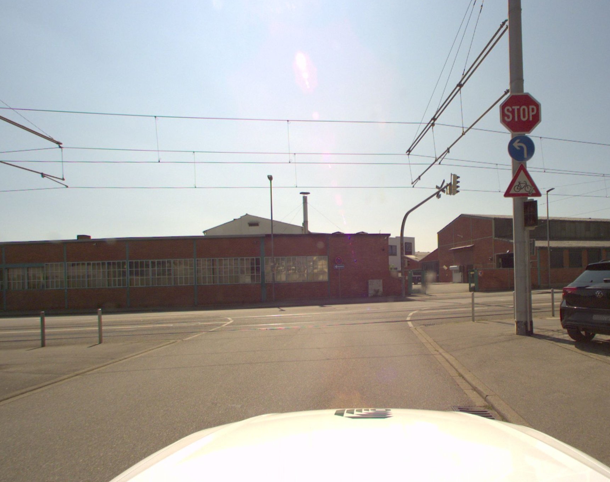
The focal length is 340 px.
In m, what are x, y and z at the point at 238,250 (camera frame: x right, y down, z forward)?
(-4.90, 0.81, 27.58)

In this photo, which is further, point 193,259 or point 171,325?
point 193,259

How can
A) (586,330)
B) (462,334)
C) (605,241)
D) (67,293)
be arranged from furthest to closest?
(605,241), (67,293), (462,334), (586,330)

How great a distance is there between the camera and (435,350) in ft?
20.7

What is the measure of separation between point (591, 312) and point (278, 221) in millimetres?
39864

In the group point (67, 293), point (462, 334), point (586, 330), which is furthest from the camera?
point (67, 293)

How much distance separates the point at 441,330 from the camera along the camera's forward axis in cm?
823

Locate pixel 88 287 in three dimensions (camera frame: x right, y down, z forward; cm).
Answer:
(-1615, 368, 2883)

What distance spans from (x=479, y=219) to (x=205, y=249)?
3045cm

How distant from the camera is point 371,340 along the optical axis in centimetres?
749

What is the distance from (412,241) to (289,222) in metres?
40.0

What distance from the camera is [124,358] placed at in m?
6.93

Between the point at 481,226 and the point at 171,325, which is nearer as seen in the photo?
the point at 171,325

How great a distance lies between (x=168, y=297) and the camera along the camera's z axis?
27735mm

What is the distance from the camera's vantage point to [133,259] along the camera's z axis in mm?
28330

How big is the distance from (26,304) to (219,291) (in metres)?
14.9

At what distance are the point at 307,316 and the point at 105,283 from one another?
21.4m

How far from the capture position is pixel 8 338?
1095cm

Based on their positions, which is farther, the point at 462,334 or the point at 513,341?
the point at 462,334

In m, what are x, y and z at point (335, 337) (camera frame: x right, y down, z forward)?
(0.77, 2.32, 8.15)

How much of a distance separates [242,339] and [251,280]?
753 inches

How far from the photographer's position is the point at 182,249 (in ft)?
92.0

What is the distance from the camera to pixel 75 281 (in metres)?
29.8
